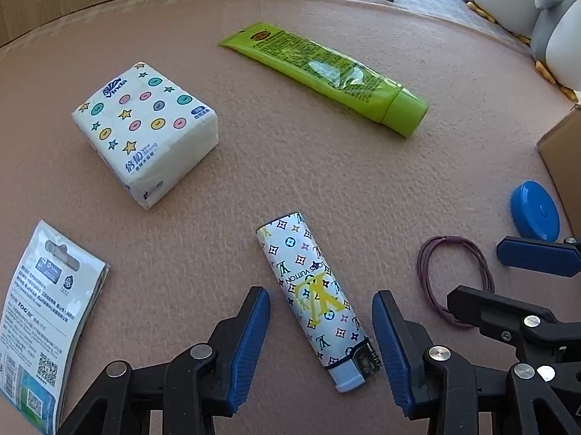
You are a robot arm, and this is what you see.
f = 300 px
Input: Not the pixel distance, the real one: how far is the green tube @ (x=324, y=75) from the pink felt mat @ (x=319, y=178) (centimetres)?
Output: 7.1
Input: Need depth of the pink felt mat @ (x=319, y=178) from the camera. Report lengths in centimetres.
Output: 15.4
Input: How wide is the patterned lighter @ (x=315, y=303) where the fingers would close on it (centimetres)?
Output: 2.2
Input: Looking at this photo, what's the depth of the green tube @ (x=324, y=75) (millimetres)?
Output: 171
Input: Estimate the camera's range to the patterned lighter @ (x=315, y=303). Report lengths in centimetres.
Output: 11.7
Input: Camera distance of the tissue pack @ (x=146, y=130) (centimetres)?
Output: 11.3
